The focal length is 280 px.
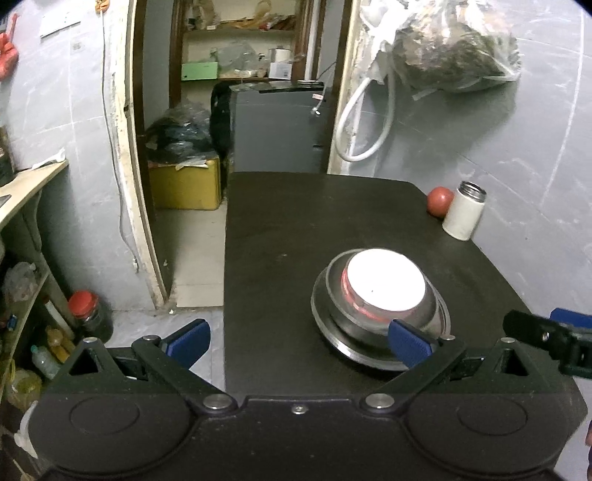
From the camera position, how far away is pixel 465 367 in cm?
8.1

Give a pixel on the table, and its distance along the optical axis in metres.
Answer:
[296,221], 0.462 metres

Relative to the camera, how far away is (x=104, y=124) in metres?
0.63

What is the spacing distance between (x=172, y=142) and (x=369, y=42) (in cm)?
133.6

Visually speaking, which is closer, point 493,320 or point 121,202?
point 493,320

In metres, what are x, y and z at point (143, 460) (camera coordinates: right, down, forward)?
(-0.029, 0.039, 0.034)

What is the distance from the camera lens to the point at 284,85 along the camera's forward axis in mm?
1145

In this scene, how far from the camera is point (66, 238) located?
805 millimetres

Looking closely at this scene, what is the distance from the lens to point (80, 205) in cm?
75.5

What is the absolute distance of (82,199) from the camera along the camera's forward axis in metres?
0.74

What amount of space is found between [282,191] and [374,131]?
0.48 m

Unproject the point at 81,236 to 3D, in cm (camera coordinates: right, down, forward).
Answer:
(-84.2, -6.7, 82.3)

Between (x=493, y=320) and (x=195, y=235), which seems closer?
(x=493, y=320)

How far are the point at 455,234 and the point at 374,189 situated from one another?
0.707 ft

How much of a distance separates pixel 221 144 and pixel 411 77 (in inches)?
55.25

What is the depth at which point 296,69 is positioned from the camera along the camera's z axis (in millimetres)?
1661

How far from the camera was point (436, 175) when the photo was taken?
23.69 inches

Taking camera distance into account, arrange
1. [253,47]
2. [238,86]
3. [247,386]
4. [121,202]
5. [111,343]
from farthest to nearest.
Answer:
[253,47], [238,86], [111,343], [121,202], [247,386]
